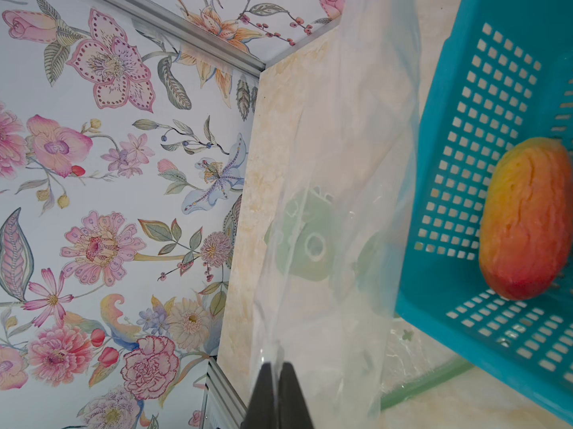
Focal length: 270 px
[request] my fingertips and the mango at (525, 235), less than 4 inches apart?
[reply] no
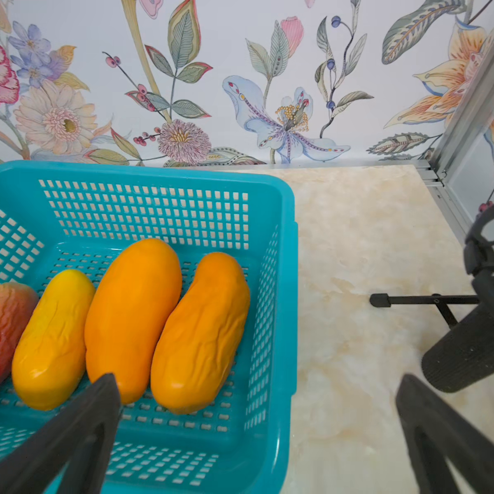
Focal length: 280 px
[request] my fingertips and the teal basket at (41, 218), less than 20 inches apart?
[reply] yes
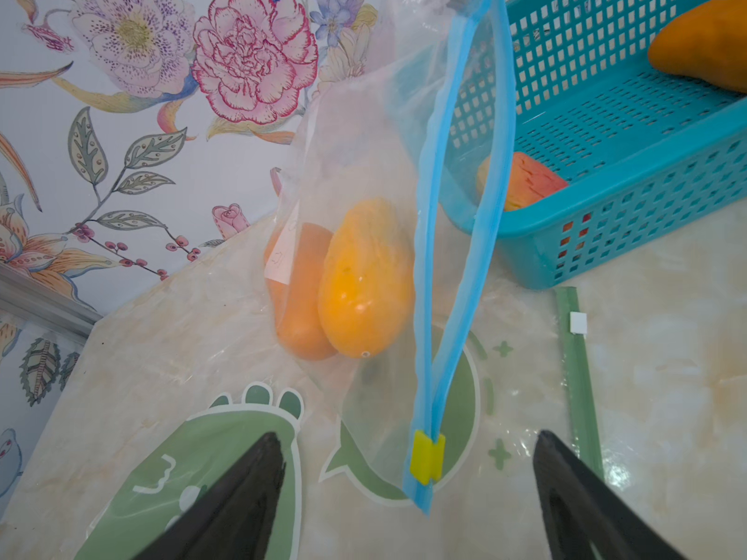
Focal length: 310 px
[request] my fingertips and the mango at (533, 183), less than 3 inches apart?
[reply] no
